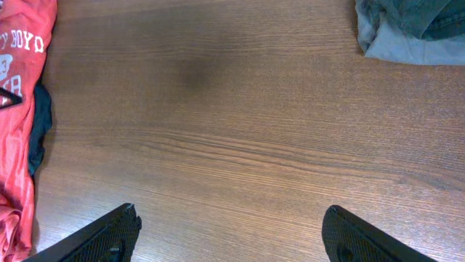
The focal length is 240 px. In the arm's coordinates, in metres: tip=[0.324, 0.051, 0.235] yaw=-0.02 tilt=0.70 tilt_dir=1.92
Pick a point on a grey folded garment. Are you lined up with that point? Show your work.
Grey folded garment: pixel (407, 47)
Going straight down, the gripper lands at: (283, 192)
Offset right in the picture: about 0.159 m
Offset up in the picture: about 0.175 m
Picture right, in the arm's axes = (cos(yaw), sin(yaw)) = (cos(-0.02), sin(-0.02)) = (1.000, -0.020)
Picture up, in the arm's axes = (-sin(yaw), cos(yaw)) = (0.020, 1.000)
Move = offset right * picture right + offset up * picture up = 0.159 * (1.000, -0.020) + 0.175 * (0.020, 1.000) = (0.163, 0.172) m
New position = tip + move = (0.324, 0.051) + (0.163, 0.172) = (0.487, 0.223) m
Distance to move = sqrt(0.163^2 + 0.172^2) = 0.237 m
Lined up (within 0.02 m)? 0.237 >= 0.02, so no
